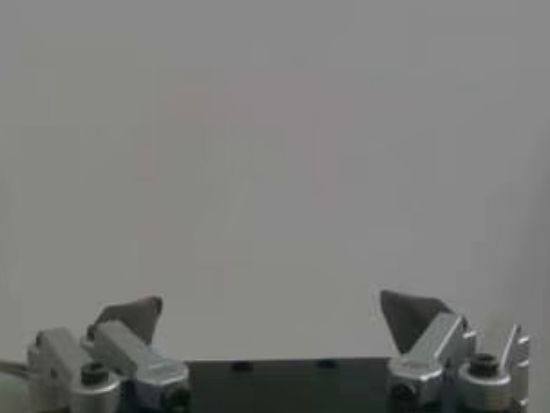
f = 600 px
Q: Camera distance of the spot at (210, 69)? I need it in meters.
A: 0.642 meters.
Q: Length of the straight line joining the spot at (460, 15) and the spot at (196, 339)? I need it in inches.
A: 18.4 inches.
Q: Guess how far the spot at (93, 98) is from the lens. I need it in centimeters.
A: 61.0 centimeters.
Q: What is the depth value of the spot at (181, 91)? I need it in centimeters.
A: 63.6 centimeters.
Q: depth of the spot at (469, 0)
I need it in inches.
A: 26.9 inches.
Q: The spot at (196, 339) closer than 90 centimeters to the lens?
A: Yes.
